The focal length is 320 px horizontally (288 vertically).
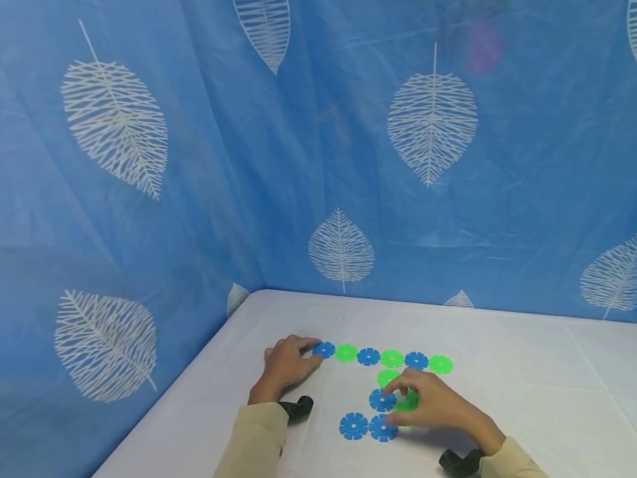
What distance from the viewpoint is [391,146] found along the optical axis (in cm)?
62.1

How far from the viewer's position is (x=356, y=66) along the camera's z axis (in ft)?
1.870

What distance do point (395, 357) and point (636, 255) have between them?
546 mm

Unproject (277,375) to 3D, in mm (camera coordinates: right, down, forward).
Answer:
(-70, 269, 585)

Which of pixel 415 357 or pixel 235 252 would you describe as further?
pixel 235 252

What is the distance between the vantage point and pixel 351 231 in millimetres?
757

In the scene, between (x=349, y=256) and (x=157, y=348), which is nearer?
(x=157, y=348)

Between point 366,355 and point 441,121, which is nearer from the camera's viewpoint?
point 441,121

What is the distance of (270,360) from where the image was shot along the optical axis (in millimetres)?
645

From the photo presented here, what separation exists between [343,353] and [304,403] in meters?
0.149

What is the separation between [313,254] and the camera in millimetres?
804

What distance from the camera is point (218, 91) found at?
2.135ft

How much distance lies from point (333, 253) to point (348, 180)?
20.9 centimetres

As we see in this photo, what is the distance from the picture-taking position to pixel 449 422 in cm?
43.3

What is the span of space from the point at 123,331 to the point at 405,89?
26.05 inches

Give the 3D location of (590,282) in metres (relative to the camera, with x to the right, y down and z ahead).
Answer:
(0.593, 0.104, 0.629)

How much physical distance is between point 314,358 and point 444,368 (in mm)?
258

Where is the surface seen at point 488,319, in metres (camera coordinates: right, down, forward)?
(0.400, 0.213, 0.713)

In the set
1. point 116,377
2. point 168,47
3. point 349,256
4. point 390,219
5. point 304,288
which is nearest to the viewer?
point 116,377

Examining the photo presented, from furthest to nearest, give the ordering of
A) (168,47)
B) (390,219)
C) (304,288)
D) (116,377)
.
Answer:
(304,288)
(390,219)
(168,47)
(116,377)

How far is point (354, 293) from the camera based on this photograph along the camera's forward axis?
2.831 feet

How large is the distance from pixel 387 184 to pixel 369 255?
203mm

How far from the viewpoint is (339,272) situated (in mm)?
823
